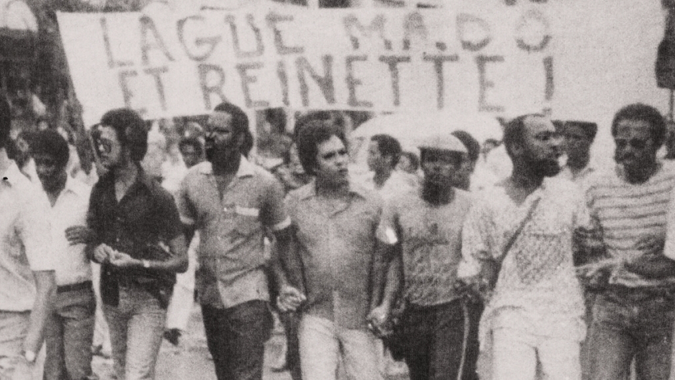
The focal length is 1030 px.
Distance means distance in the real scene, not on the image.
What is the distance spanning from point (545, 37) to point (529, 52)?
6.0 inches

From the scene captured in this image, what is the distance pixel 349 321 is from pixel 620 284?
139 cm

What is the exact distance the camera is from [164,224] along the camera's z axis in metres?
5.42

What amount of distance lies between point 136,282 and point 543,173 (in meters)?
2.14

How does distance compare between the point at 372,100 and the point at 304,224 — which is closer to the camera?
the point at 304,224

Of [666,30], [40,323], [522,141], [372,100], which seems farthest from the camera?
[666,30]

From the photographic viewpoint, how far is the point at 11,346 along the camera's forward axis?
14.6ft

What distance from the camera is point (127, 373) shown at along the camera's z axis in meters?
5.23

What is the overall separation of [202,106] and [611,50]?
295 centimetres

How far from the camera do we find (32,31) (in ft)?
37.8

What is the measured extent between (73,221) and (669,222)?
317 centimetres

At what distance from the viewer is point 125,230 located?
5.42m

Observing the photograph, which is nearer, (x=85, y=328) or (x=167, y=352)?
(x=85, y=328)

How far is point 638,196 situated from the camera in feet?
17.6

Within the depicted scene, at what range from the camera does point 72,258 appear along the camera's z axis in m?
5.69

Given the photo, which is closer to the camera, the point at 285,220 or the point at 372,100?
the point at 285,220

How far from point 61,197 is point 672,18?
5926 mm

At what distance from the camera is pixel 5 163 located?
4.49 meters

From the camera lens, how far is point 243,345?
5479mm

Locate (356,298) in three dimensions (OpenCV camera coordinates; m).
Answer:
(0.10, 0.56, 5.31)

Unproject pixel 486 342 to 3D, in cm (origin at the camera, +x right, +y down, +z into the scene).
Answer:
(77, 78, 532)

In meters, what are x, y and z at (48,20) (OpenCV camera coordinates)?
(-3.13, -1.84, 11.15)

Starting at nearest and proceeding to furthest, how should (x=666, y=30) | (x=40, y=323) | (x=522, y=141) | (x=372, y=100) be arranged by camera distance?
(x=40, y=323) → (x=522, y=141) → (x=372, y=100) → (x=666, y=30)
